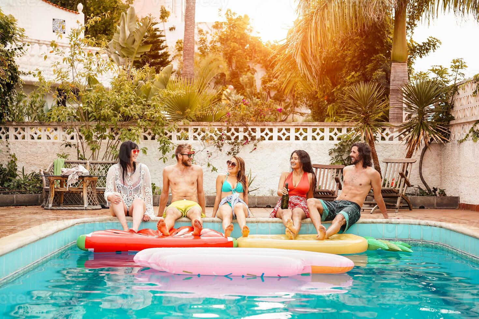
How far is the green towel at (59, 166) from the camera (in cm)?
954.7
